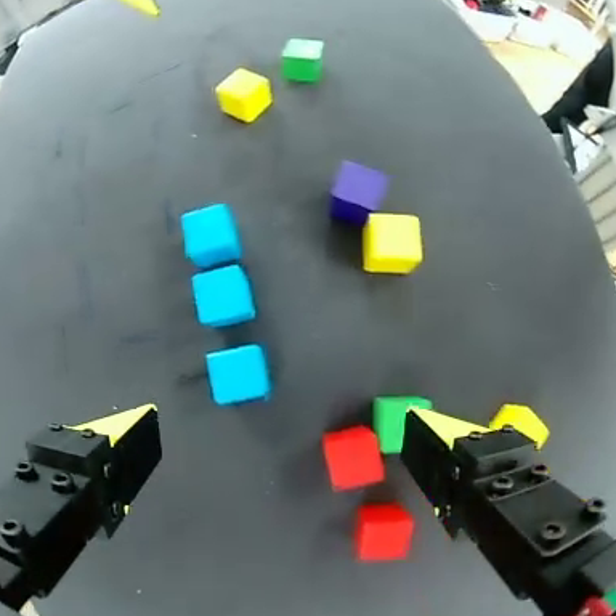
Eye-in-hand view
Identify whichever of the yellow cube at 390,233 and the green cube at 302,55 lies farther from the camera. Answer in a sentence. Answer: Measured from the camera, the farther of the yellow cube at 390,233 and the green cube at 302,55 is the green cube.
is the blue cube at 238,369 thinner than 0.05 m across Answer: yes
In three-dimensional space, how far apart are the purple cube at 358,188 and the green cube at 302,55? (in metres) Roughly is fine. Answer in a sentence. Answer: Going straight from the purple cube at 358,188 to the green cube at 302,55 covers 0.14 m.
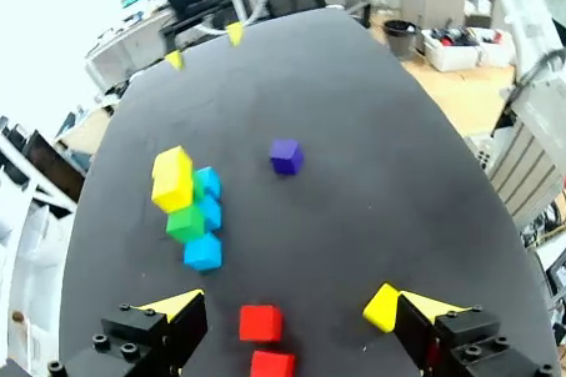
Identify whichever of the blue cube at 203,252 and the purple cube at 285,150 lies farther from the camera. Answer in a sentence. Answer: Measured from the camera, the farther of the blue cube at 203,252 and the purple cube at 285,150 is the purple cube.
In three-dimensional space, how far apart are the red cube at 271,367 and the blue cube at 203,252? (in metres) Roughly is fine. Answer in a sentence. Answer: Going straight from the red cube at 271,367 to the blue cube at 203,252 covers 0.14 m.
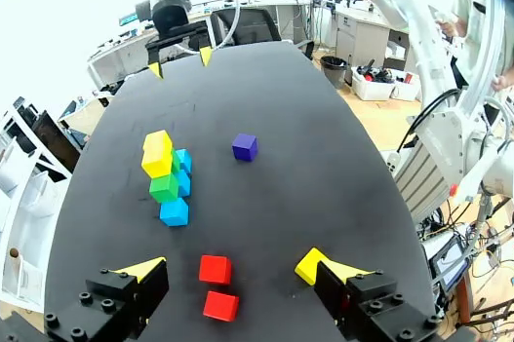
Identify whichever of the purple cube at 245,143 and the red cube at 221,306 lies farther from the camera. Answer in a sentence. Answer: Measured from the camera, the farther of the purple cube at 245,143 and the red cube at 221,306 is the purple cube.
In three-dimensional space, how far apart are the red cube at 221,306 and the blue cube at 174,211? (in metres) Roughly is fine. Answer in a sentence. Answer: Going straight from the red cube at 221,306 to the blue cube at 174,211 covers 0.14 m.
